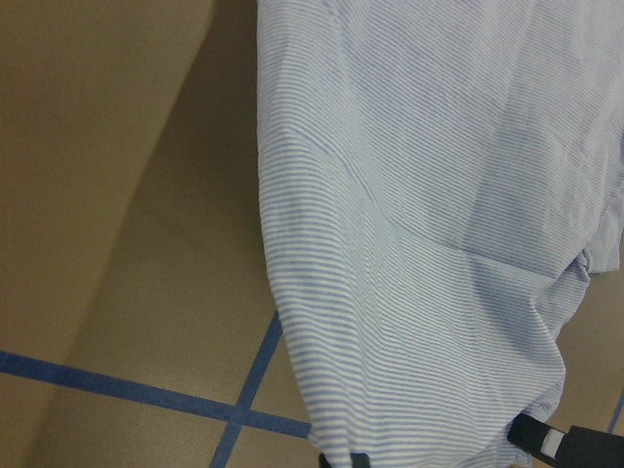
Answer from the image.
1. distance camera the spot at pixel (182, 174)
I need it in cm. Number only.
24.2
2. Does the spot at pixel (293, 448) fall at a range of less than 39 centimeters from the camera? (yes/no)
yes
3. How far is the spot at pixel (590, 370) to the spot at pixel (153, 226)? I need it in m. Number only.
0.417
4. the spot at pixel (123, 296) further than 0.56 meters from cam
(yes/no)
no
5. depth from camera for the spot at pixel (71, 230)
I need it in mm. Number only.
223
